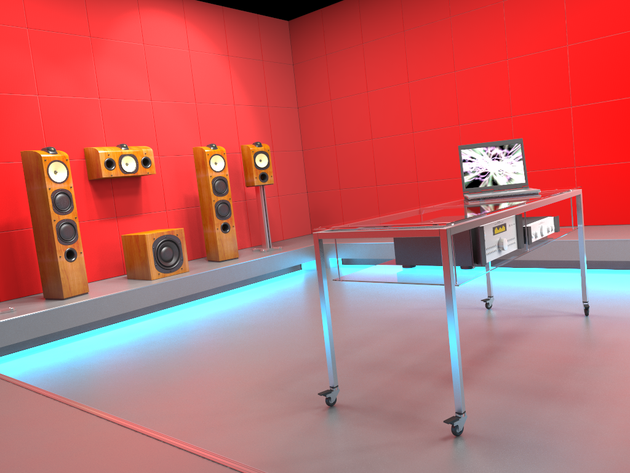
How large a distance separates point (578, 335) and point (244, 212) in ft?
12.5

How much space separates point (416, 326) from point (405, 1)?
12.0 feet

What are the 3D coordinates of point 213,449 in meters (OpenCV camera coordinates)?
(-0.35, 0.72, 1.86)

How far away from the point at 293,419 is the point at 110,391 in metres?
1.02

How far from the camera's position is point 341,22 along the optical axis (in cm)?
588

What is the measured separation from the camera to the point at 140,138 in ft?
15.9

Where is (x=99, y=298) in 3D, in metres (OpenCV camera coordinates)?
(-1.46, 0.42, 3.69)

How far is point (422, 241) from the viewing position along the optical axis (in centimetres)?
211

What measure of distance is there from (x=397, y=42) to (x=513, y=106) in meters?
1.38

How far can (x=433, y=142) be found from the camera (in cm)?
539

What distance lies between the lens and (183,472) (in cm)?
122

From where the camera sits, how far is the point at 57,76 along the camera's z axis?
4.30m

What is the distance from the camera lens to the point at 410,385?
87.8 inches

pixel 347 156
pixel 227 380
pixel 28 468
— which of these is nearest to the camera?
pixel 28 468

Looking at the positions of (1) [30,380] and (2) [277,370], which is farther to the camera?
(1) [30,380]

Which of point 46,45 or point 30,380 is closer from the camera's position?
point 30,380

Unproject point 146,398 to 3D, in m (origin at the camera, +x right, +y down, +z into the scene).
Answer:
(-0.74, 0.71, 2.40)

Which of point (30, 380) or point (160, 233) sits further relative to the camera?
point (160, 233)

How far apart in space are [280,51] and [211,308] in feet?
11.2

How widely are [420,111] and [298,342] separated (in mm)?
3238

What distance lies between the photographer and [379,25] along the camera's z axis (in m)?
5.58

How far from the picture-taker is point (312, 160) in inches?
252

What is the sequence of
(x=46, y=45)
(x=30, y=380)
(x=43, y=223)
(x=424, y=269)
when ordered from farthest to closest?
1. (x=46, y=45)
2. (x=43, y=223)
3. (x=30, y=380)
4. (x=424, y=269)
